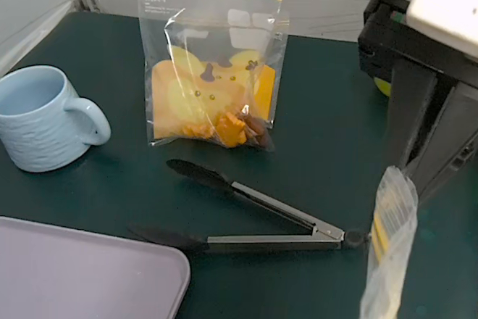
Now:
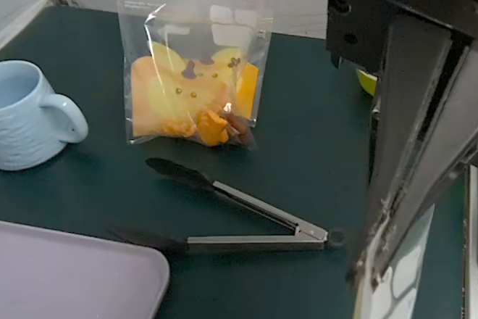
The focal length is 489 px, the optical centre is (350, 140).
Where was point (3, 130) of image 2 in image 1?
[30, 134]
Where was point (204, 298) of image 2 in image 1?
[224, 296]
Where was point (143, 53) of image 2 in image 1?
[163, 57]
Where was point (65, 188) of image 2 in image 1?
[90, 188]
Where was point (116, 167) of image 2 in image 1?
[138, 168]
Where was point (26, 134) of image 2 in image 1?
[52, 137]
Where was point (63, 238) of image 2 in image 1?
[87, 237]
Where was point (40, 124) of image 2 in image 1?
[65, 127]
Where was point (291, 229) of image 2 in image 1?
[308, 229]
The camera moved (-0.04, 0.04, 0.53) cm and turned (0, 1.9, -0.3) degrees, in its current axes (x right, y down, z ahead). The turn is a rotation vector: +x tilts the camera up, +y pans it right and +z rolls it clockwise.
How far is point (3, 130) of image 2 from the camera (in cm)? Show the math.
Same point in image 1: (30, 134)
Lens distortion: small
With the camera's turn undone = (30, 134) rotated by (0, -1.9, 0.3) degrees = (6, 132)
Shift in x = 6 - 3 = 3 px, too small to triangulate
Depth ~ 55.3 cm
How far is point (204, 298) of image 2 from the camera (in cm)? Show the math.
Same point in image 1: (224, 296)
Lens distortion: small, but non-square pixels can throw off triangulation
Depth ~ 48.5 cm
